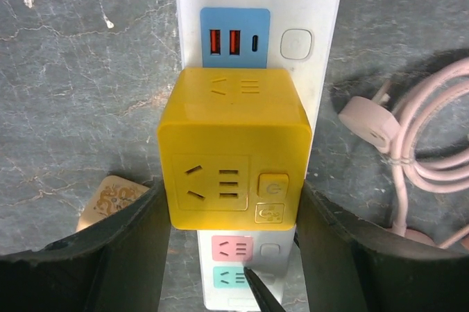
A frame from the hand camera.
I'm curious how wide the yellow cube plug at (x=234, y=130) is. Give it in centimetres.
5.8
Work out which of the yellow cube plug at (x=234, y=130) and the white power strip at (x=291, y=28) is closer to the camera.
yellow cube plug
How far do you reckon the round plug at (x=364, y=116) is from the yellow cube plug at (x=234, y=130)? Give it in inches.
4.1
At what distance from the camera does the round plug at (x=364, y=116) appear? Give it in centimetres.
17.9
